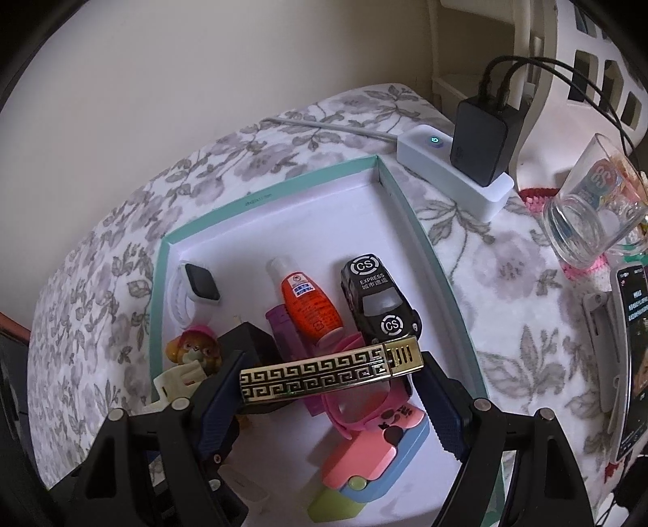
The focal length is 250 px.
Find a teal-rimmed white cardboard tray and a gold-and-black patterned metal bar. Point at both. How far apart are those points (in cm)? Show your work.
Teal-rimmed white cardboard tray: pixel (409, 211), depth ~ 16.6 cm
Gold-and-black patterned metal bar: pixel (330, 372), depth ~ 9.9 cm
Gap in the image plane ~ 10.6 cm
Depth gap = 16.6 - 9.9 = 6.7 cm
Total distance = sqrt(gap in the image plane**2 + depth gap**2) = sqrt(10.6**2 + 6.7**2) = 12.5 cm
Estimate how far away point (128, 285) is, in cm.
24.4
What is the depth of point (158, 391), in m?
0.110
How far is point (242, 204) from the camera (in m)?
0.210
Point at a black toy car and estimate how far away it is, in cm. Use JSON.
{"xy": [376, 300], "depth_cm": 13.1}
